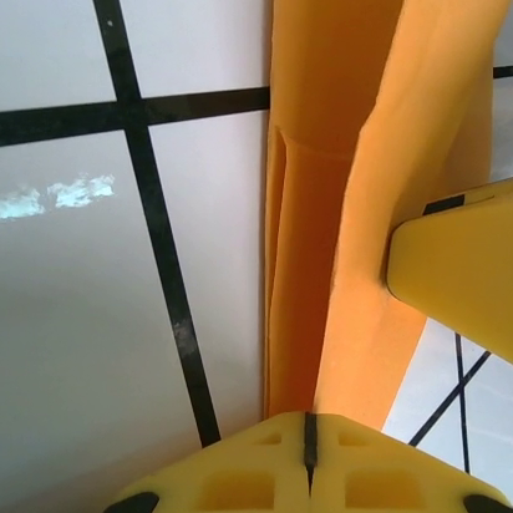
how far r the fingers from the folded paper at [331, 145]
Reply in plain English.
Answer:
About 5.7 cm from the folded paper at [331, 145].
